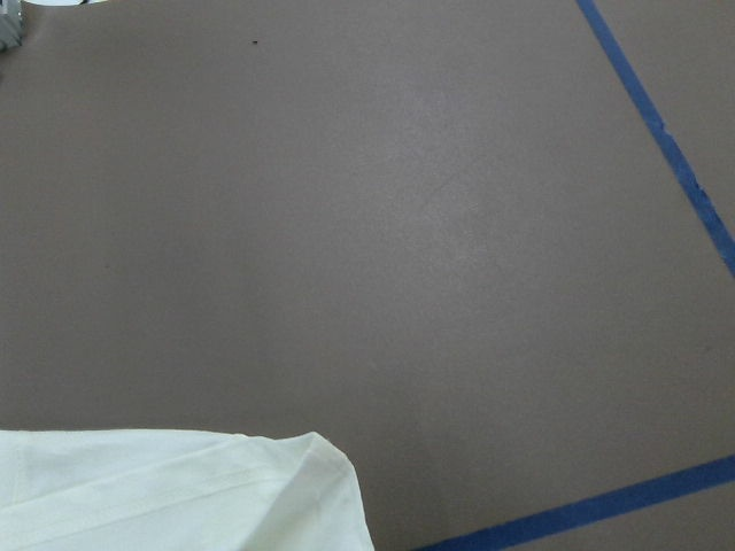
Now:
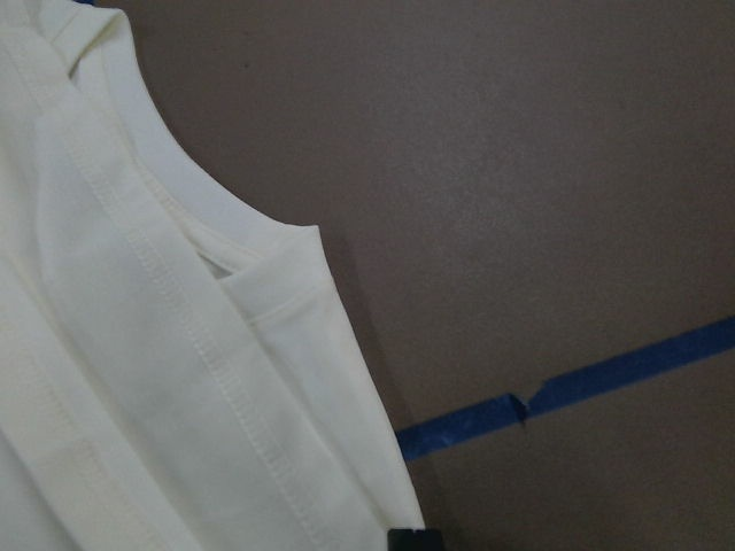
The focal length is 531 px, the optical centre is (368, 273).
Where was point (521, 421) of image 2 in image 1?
out of view
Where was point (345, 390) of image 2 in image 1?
out of view
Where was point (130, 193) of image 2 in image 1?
out of view
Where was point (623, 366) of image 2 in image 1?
out of view
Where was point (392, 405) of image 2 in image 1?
out of view
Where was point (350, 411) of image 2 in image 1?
out of view
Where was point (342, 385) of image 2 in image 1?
out of view
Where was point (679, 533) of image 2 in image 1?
out of view
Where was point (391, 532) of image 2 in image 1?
out of view
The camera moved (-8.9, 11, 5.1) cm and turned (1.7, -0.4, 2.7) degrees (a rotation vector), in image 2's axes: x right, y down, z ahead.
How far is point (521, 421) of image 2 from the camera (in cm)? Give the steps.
In image 1: out of view, so can't triangulate
Estimated depth ≈ 17.4 cm
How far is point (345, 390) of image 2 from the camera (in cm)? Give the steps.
In image 1: out of view, so can't triangulate
Estimated depth ≈ 17.9 cm
